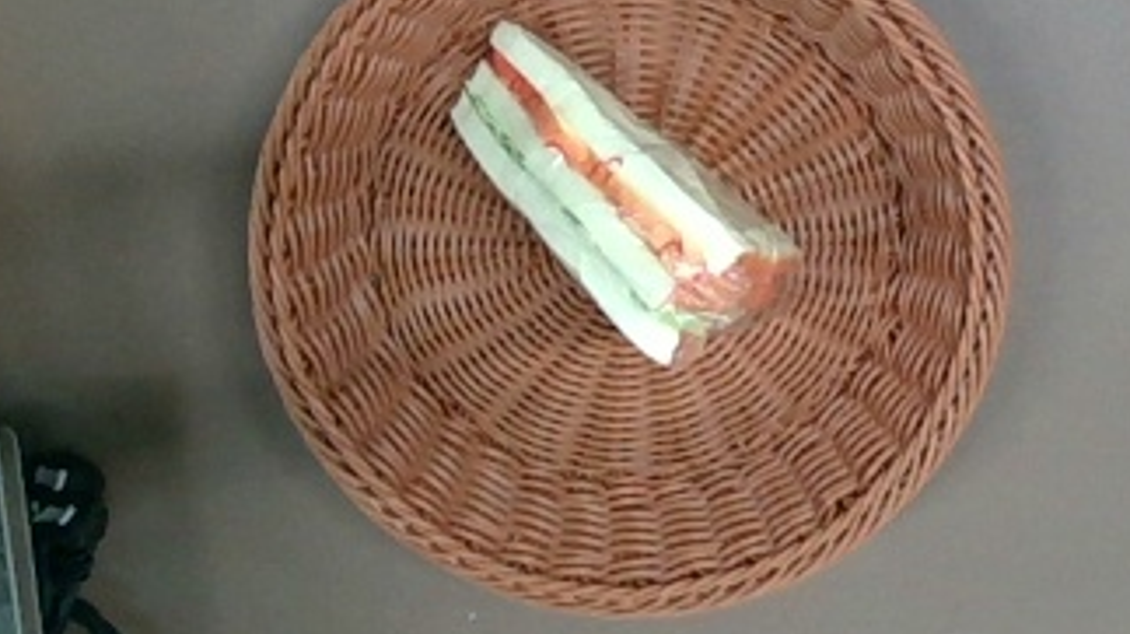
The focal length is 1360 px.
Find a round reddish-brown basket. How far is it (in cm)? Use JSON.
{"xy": [662, 474], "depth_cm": 57.8}
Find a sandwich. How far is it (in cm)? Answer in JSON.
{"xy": [620, 190], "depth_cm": 46.9}
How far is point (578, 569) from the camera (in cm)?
55.3
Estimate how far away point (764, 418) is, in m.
0.57
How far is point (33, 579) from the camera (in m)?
0.53
